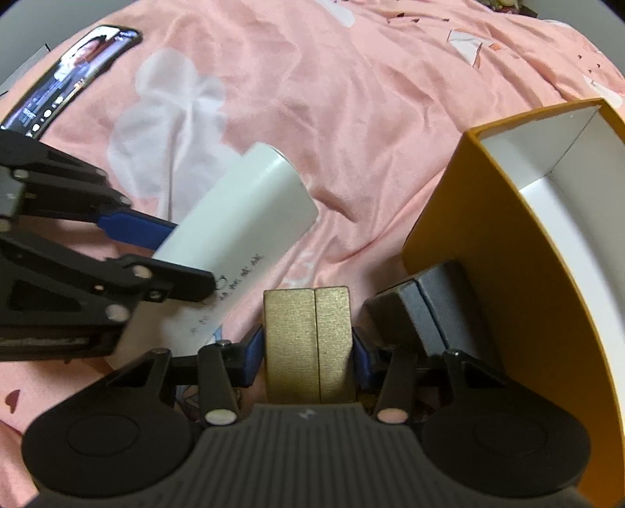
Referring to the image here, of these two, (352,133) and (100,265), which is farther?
(352,133)

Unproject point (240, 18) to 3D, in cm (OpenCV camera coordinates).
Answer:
(-5.6, -20.0, 17.1)

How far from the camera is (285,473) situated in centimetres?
3.9

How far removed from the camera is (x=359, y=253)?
0.654ft

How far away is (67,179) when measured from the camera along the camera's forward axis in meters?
0.097

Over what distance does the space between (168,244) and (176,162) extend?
63 mm

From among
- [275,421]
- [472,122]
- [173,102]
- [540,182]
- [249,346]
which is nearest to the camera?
[275,421]

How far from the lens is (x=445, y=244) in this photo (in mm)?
131

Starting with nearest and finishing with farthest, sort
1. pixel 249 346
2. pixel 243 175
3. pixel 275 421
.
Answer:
1. pixel 275 421
2. pixel 249 346
3. pixel 243 175

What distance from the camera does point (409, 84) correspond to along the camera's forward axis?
0.211m

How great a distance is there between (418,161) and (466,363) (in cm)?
17.3

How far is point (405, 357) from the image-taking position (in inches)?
3.46

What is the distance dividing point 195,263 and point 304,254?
0.064 m

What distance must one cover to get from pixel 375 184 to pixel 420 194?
0.145ft

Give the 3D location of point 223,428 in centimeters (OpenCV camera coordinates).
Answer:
(-1.7, 3.3, 5.0)

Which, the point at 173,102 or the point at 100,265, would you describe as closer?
the point at 100,265

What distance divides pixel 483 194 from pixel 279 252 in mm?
110

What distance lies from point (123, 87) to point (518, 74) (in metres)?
0.388

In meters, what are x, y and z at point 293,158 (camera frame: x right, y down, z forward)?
(-0.009, -0.062, 0.166)

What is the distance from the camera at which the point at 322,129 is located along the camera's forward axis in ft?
0.558

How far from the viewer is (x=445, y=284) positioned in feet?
0.391

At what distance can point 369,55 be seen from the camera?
0.705ft

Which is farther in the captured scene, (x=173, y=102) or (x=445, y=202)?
(x=173, y=102)
